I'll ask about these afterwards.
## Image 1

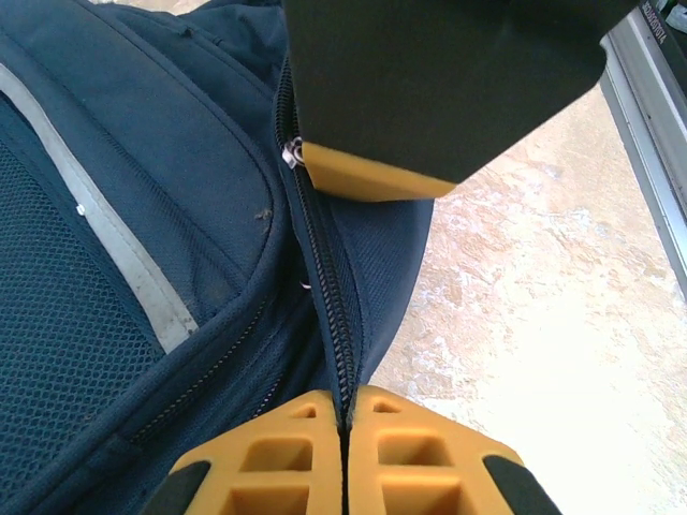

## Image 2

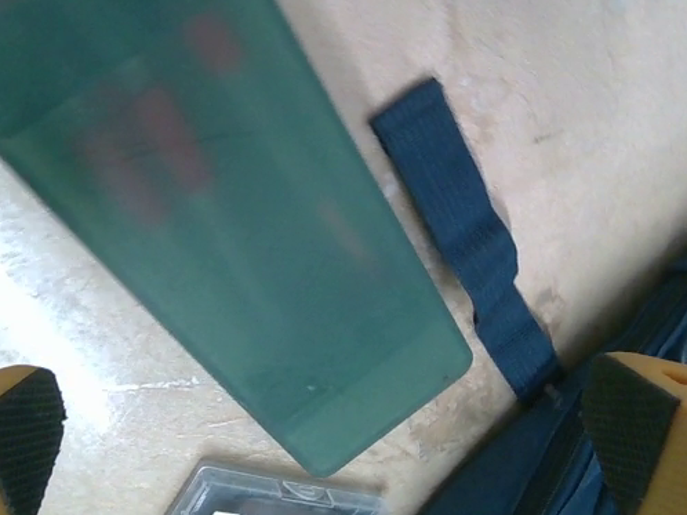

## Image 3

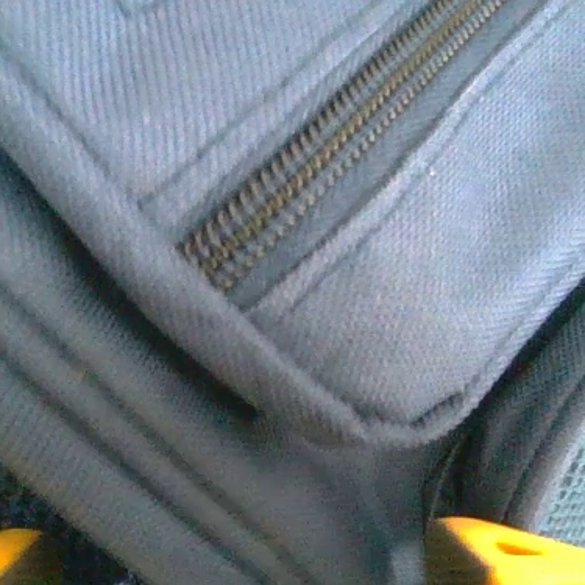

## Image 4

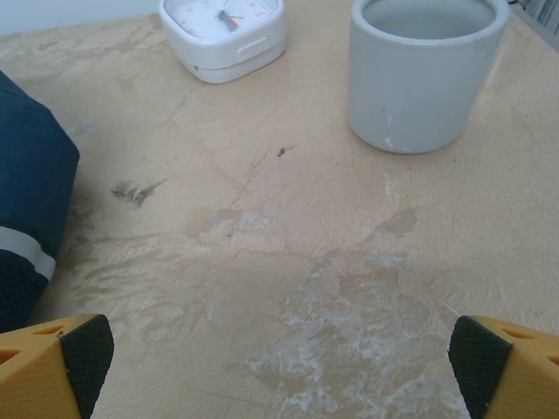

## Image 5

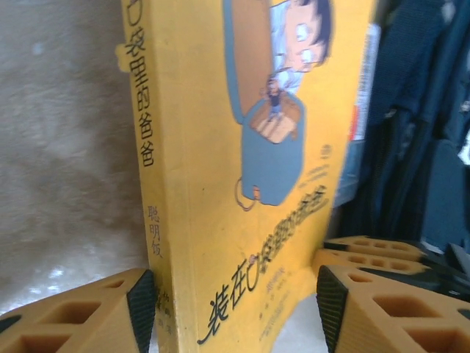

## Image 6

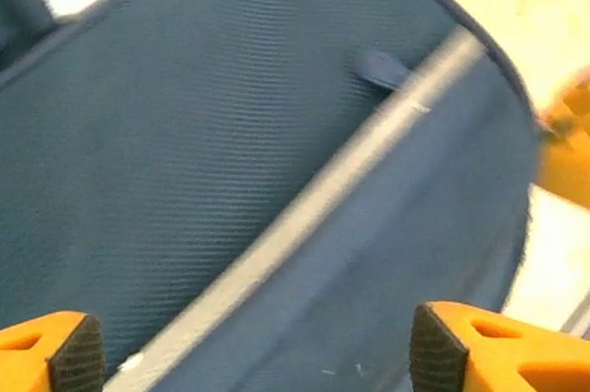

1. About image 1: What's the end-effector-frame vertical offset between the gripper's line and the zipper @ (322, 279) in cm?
Up by 3.0 cm
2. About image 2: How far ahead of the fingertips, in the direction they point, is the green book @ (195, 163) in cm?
6.1 cm
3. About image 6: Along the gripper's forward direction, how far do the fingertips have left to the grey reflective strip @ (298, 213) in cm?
10.3 cm
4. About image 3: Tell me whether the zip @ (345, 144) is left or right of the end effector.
Right
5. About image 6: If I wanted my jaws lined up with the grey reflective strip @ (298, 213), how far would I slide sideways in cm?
Right by 1.4 cm
